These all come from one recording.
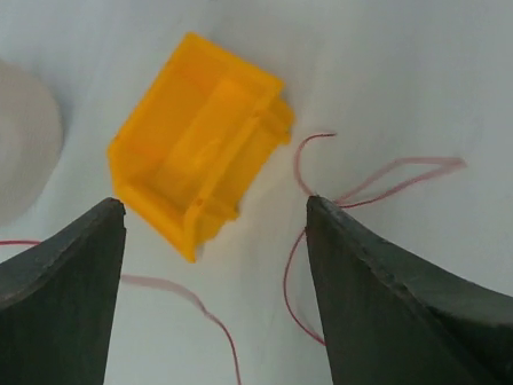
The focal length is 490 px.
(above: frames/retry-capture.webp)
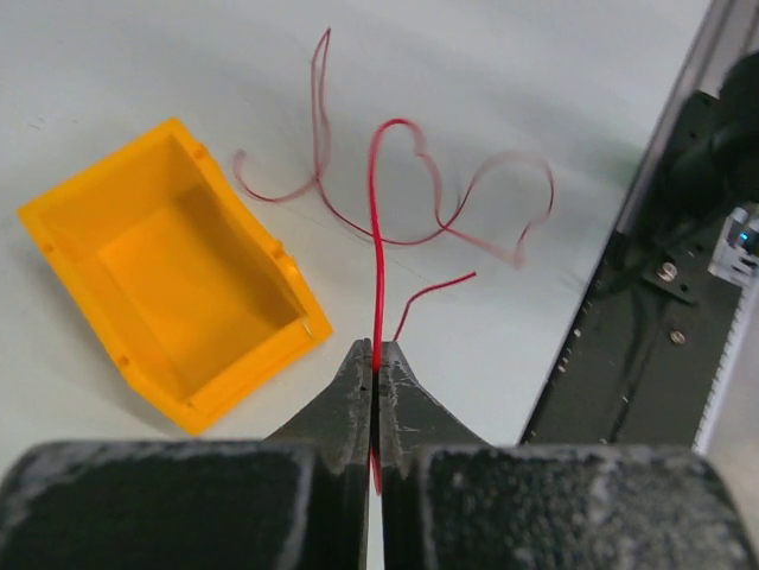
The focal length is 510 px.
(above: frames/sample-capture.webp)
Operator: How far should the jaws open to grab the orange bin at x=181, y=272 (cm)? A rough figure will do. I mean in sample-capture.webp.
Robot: 12
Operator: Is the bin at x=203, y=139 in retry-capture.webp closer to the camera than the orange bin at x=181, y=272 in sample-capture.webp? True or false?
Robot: false
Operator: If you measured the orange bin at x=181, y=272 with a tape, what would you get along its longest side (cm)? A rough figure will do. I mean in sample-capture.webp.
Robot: 18
